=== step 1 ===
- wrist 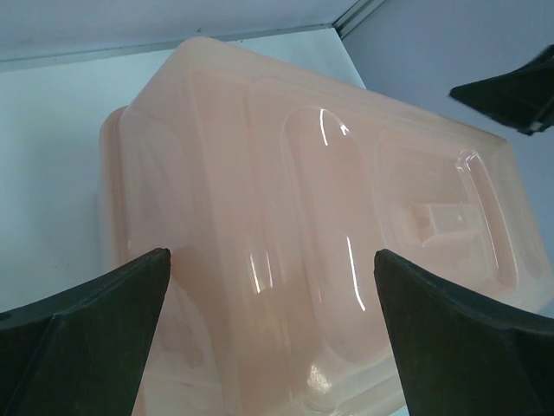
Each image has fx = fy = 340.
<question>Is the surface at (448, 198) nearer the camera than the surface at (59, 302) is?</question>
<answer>Nope.</answer>
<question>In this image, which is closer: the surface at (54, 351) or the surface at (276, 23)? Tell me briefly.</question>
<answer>Going with the surface at (54, 351).</answer>
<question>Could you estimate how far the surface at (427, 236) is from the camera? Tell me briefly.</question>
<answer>Close to 0.263 metres.</answer>
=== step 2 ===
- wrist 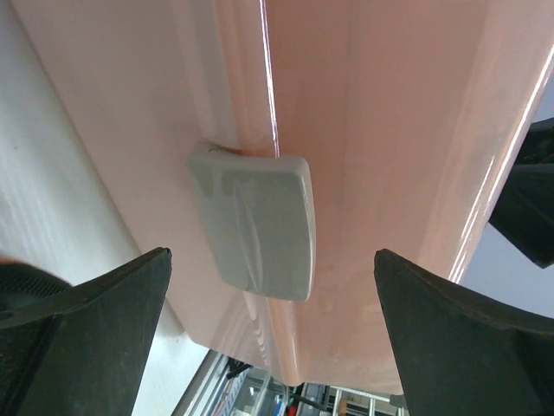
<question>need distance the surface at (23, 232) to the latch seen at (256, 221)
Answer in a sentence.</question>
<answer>That's roughly 0.116 metres.</answer>
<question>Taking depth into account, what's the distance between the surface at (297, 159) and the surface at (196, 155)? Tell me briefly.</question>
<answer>Approximately 0.045 metres.</answer>
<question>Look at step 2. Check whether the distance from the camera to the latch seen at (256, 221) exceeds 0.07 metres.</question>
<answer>Yep.</answer>
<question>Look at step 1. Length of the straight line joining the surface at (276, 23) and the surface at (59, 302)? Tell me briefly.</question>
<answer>approx 0.542 metres</answer>
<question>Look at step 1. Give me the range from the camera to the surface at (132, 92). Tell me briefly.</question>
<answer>Approximately 0.348 metres.</answer>
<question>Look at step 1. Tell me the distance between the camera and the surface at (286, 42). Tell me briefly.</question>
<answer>About 0.536 metres from the camera.</answer>
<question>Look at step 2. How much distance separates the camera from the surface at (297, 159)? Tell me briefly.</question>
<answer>Estimated at 0.138 metres.</answer>
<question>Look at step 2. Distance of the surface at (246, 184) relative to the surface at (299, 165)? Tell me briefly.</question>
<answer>Best guess: 0.025 metres.</answer>
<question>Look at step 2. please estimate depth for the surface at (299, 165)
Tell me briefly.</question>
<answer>About 0.135 metres from the camera.</answer>
